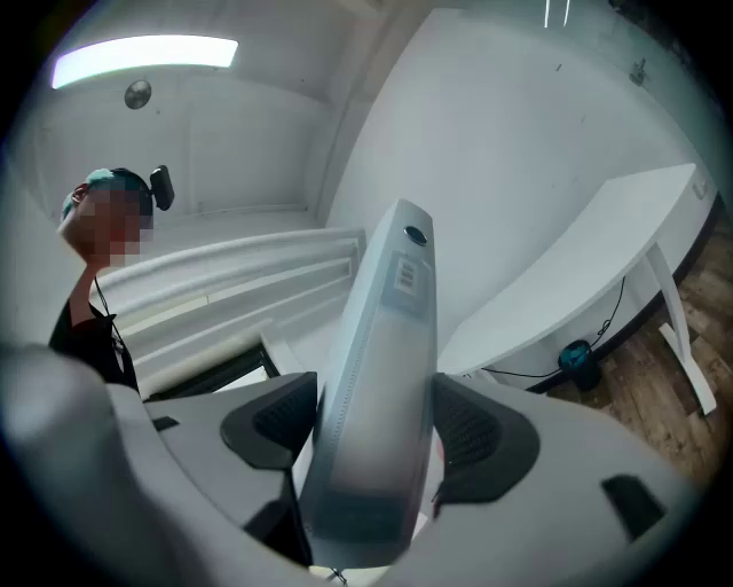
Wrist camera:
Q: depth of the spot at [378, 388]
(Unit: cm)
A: It's 7.8 cm away.
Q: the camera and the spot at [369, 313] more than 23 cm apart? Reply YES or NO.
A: NO
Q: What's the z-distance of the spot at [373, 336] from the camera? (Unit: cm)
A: Depth: 9.2 cm.
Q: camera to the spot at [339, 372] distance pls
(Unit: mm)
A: The depth is 80 mm.
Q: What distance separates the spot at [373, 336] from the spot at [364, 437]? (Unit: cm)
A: About 5.0 cm apart.
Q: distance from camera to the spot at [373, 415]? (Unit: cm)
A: I'd say 7.0 cm.
